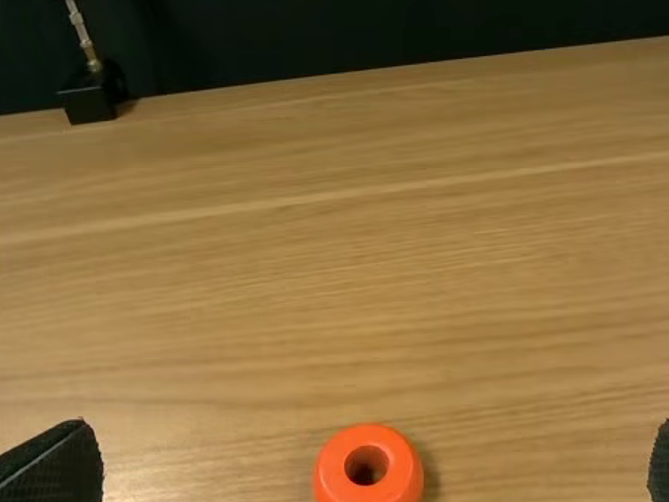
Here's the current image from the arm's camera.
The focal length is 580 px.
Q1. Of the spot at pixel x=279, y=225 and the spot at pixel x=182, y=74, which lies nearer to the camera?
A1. The spot at pixel x=279, y=225

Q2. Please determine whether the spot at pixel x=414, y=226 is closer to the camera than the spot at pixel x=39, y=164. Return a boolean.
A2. True

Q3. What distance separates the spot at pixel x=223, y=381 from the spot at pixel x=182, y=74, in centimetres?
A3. About 51.3cm

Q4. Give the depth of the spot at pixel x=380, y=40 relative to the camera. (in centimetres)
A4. About 66.4cm

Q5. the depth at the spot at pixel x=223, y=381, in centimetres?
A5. About 29.4cm

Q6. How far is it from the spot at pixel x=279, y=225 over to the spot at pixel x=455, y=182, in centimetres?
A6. About 12.8cm

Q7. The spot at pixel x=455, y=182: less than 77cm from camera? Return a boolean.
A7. True

